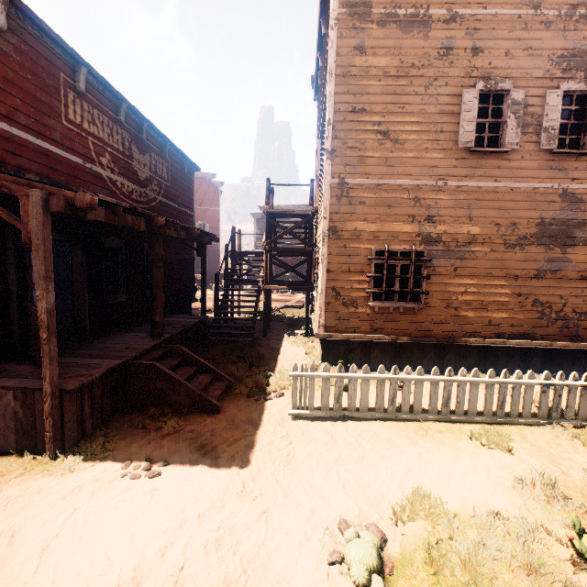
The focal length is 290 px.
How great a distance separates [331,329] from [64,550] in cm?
623

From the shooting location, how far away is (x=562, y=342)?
25.2 ft

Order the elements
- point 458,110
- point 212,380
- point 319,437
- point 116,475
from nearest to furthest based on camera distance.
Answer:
1. point 116,475
2. point 319,437
3. point 212,380
4. point 458,110

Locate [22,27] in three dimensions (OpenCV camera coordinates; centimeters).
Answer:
(-488, -478, 529)

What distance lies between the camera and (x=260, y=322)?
1408 centimetres

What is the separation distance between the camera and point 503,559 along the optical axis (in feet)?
9.23

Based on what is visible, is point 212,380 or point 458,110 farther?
point 458,110

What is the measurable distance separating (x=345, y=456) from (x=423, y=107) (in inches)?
316

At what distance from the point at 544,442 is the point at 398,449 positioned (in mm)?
2507

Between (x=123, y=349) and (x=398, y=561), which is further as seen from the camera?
(x=123, y=349)

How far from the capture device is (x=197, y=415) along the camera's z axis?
17.8ft

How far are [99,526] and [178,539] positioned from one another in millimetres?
879

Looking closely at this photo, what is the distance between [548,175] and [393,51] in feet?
16.2

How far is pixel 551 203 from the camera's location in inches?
293

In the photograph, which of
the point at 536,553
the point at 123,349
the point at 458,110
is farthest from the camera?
the point at 458,110

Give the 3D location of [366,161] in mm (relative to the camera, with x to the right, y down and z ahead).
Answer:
(1858, -3355, 7480)

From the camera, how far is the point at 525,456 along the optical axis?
446 cm

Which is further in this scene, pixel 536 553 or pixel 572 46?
pixel 572 46

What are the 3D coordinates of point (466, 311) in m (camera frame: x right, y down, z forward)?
(4.57, 0.47, 7.77)

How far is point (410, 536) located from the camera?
3074 mm

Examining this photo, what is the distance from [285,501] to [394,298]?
5.67m

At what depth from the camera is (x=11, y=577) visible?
2561 mm

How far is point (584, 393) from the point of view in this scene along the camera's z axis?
5.36m
